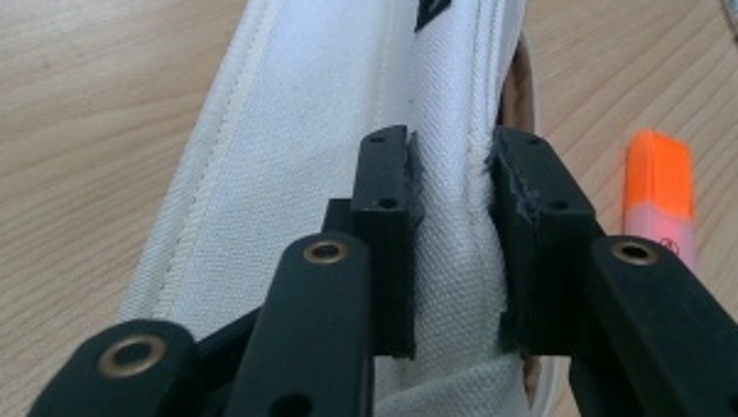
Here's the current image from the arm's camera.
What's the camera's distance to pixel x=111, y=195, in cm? 17.2 centimeters
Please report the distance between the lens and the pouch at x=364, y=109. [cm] 19.8 centimeters
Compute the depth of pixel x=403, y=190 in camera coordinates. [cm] 8.7 centimeters
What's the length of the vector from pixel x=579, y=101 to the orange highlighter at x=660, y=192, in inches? 2.3 inches
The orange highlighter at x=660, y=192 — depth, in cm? 19.0 centimeters
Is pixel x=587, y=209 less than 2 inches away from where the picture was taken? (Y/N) N
